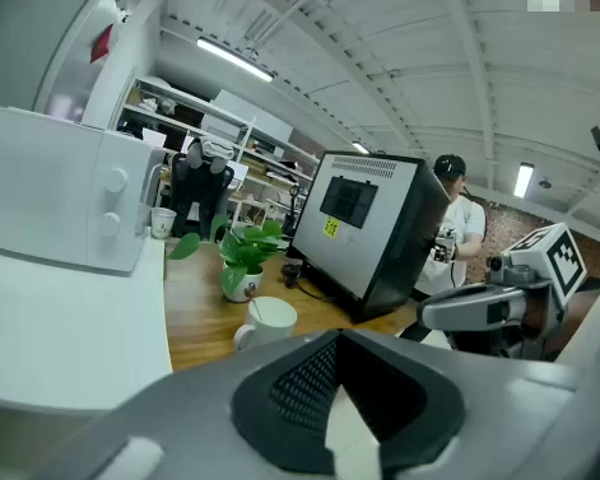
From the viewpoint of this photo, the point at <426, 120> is 2.34 meters away.
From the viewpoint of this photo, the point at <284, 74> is 2.76 meters away.
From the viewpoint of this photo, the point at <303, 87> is 2.98 meters away.
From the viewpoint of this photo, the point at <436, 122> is 2.26 meters away.
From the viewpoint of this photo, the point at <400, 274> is 0.55 meters away.
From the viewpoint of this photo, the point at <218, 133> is 3.78 meters away.
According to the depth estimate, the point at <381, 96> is 2.32 meters from the camera.
